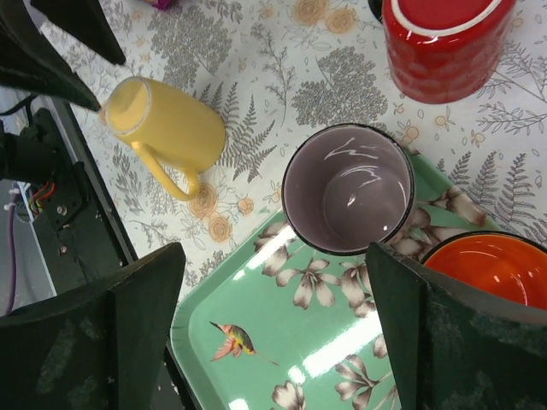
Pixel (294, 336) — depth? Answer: The depth is 31.0 cm.
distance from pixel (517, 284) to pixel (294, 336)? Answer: Roughly 18.4 cm.
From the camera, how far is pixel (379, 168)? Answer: About 28.7 cm.
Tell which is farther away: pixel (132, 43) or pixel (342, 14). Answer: It's pixel (132, 43).
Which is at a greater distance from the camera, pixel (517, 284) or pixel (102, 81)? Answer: Pixel (102, 81) is deeper.
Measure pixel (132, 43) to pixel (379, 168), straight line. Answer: Roughly 39.1 cm.
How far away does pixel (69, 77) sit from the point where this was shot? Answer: Depth: 24.5 cm.
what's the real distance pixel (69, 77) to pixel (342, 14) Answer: It's about 25.9 cm.
